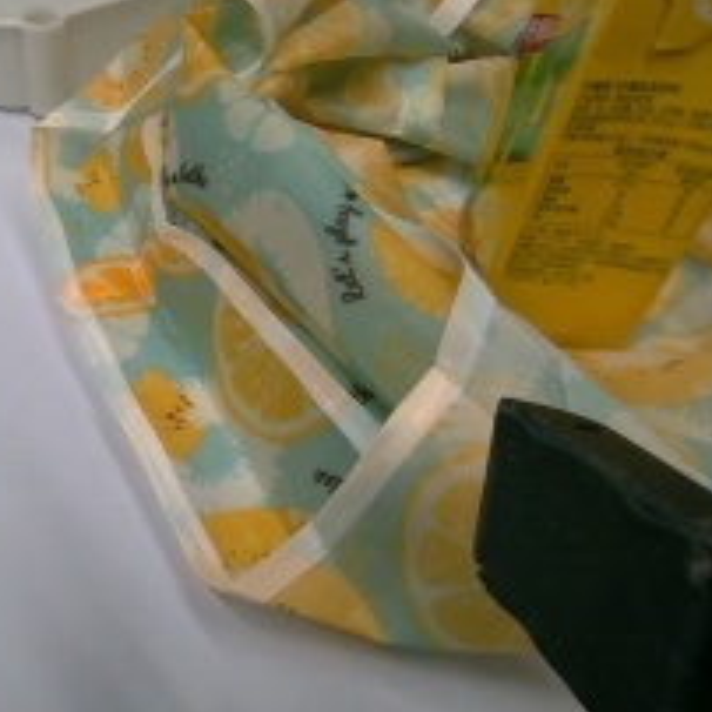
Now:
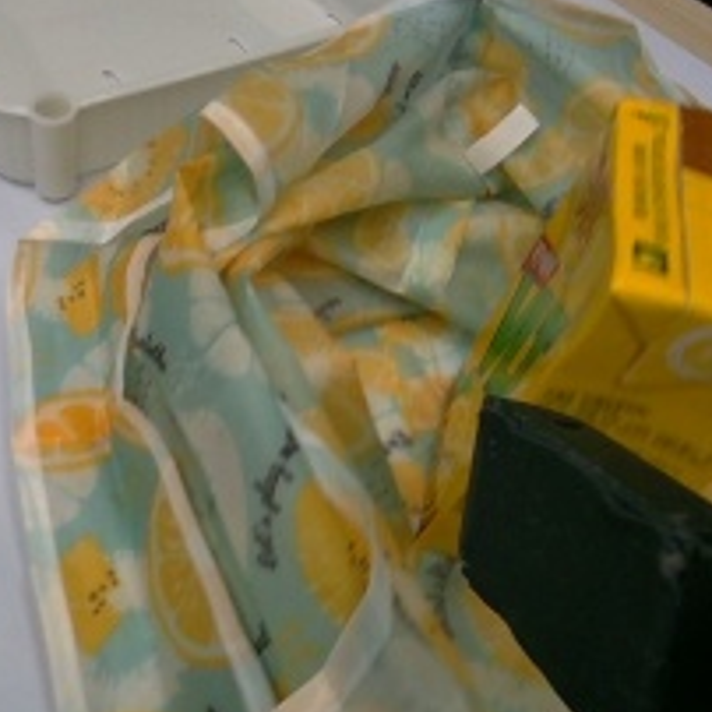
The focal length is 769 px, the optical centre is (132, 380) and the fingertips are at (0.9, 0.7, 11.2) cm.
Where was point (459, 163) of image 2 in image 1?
[427, 22]
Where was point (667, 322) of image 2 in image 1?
out of view
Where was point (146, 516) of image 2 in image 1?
[207, 338]
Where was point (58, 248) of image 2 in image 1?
[67, 140]
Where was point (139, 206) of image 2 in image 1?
[140, 88]
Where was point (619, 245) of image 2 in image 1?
out of view
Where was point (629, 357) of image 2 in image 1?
[659, 17]
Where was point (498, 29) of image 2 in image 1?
out of view
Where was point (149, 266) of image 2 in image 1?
[166, 119]
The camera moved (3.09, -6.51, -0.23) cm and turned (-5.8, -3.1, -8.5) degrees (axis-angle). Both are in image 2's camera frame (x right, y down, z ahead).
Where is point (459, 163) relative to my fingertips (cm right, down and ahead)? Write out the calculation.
Same point in image 1: (427, 22)
Lens distortion: small
With the camera's turn undone = (427, 22) rotated by (5.8, 3.1, 8.5) degrees = (553, -32)
Shift in y = -32 − 163 = -195 px
Pixels from centre = -32 − 380 = -412 px
Depth = (focal length × move down − pixels from centre × move ahead) ÷ shift = (769 × (-6.51) − (-412) × (-0.23)) ÷ (-195) = (-5006.19 − 94.76) ÷ (-195) = -5100.95 ÷ (-195) = 26.2 cm
Right of the camera = (x − centre x) × depth ÷ focal length = (459 − 132) × 26.2 ÷ 769 = 11.1 cm
Down from the camera = (y − centre y) × depth ÷ focal length = (163 − 380) × 26.2 ÷ 769 = -7.4 cm
From the fingertips = (right, down, depth) − fingertips = (11.1, -7.4, 26.2) − (0.9, 0.7, 11.2) = (10.2, -8.1, 15.0) cm
Between the fingers? no
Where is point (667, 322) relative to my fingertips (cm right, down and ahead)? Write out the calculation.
Same point in image 1: out of view, so can't triangulate
Depth ≈ 13.0 cm
Right of the camera = (x − centre x) × depth ÷ focal length = (667 − 132) × 13.0 ÷ 769 = 9.0 cm
Down from the camera = (y − centre y) × depth ÷ focal length = (322 − 380) × 13.0 ÷ 769 = -1.0 cm
From the fingertips = (right, down, depth) − fingertips = (9.0, -1.0, 13.0) − (0.9, 0.7, 11.2) = (8.1, -1.7, 1.8) cm
Between the fingers? no
